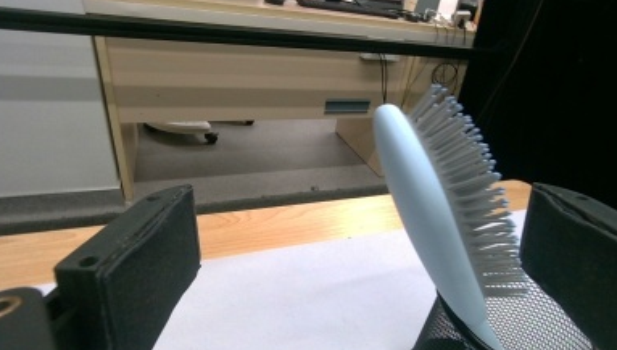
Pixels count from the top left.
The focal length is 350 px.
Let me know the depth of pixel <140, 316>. 6.7 cm
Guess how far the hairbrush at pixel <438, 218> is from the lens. 12.9 cm
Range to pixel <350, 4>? 156.3 cm
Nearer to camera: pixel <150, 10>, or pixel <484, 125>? pixel <150, 10>
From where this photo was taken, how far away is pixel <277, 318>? 28.4 cm
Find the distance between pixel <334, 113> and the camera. 152.3 cm
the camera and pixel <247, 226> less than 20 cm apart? nope
